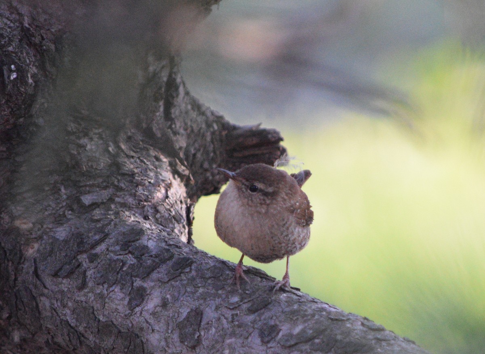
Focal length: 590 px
<question>How much jaw opening does the small brown wren require (centimetres)?</question>
<answer>5.6 centimetres.</answer>
<question>Guess how far the small brown wren is from the lens. (in centimetres)</question>
<answer>33.5 centimetres.</answer>
